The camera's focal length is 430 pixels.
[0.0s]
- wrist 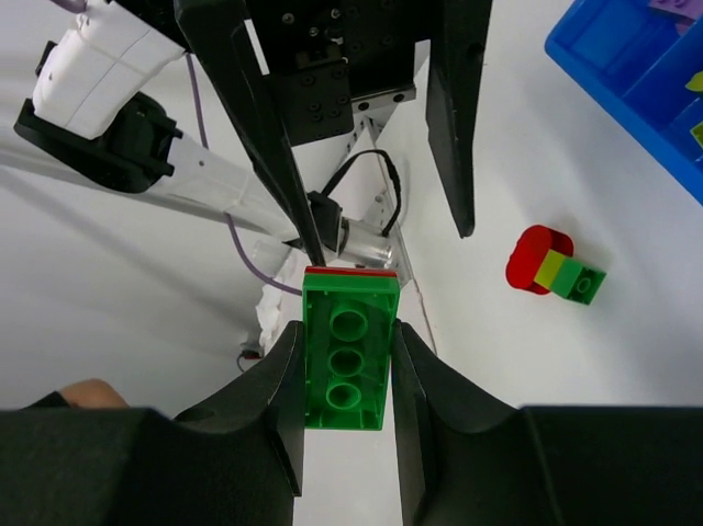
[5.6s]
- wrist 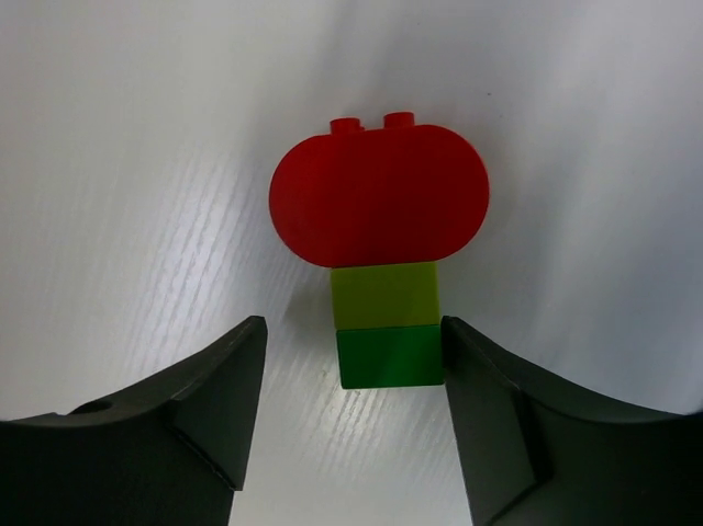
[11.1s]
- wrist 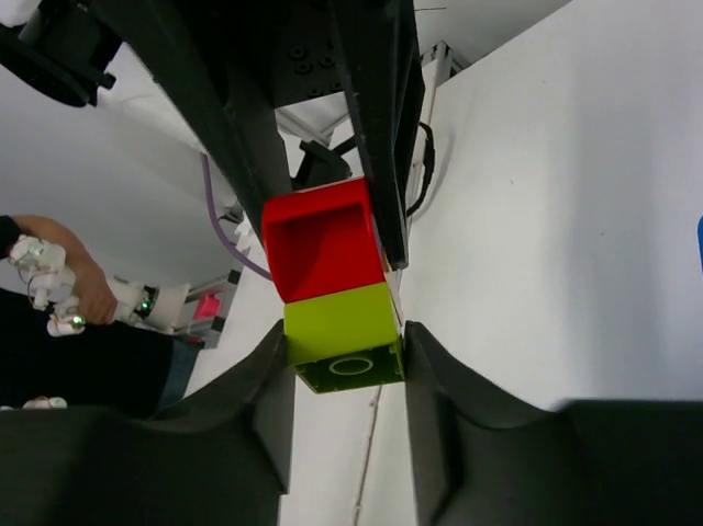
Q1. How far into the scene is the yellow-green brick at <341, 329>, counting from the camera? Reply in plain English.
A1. The camera sees the yellow-green brick at <341, 329> at a depth of 4.9 in.

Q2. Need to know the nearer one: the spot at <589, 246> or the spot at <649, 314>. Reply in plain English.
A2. Of the spot at <589, 246> and the spot at <649, 314>, the one in front from the camera's view is the spot at <649, 314>.

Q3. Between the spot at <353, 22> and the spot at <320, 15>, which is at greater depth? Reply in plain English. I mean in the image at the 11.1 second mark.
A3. Depth comparison of the spot at <353, 22> and the spot at <320, 15>: the farther is the spot at <320, 15>.

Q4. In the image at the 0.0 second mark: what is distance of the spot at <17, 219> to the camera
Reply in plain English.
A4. The spot at <17, 219> appears at a camera distance of 39.6 in.

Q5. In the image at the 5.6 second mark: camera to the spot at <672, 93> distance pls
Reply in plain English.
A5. The spot at <672, 93> lies at roughly 5.4 in from the camera.

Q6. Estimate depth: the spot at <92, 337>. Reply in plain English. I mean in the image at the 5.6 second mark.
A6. In camera coordinates, the spot at <92, 337> has a depth of 6.7 in.

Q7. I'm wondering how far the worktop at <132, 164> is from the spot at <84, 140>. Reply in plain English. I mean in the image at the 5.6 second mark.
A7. The Euclidean distance from the spot at <84, 140> to the worktop at <132, 164> measures 0.8 in.

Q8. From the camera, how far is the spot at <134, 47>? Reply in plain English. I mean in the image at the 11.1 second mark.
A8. The estimated depth of the spot at <134, 47> from the camera is 4.6 in.

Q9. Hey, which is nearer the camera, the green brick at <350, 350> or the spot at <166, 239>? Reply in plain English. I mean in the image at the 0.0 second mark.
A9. Of the green brick at <350, 350> and the spot at <166, 239>, the one in front from the camera's view is the green brick at <350, 350>.

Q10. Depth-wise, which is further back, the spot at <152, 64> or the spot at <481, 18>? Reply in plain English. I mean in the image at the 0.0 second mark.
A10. As for the spot at <152, 64> and the spot at <481, 18>, the farther away is the spot at <152, 64>.

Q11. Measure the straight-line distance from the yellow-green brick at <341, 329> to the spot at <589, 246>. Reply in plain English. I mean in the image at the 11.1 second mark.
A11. Going straight from the yellow-green brick at <341, 329> to the spot at <589, 246> covers 11.8 in.

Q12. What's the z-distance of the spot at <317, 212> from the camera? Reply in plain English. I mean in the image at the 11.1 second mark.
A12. Measured from the camera, the spot at <317, 212> is 5.0 in away.

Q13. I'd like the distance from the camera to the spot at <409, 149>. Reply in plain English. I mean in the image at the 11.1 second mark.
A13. The photo places the spot at <409, 149> at a depth of 6.4 in.

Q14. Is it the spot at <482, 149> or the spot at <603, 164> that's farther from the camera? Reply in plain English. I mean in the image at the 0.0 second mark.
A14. Seen from the camera, of the spot at <482, 149> and the spot at <603, 164> the further one is the spot at <482, 149>.

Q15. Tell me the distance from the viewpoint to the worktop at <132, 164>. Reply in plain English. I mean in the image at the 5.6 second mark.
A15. From the lens, the worktop at <132, 164> is about 6.2 in away.

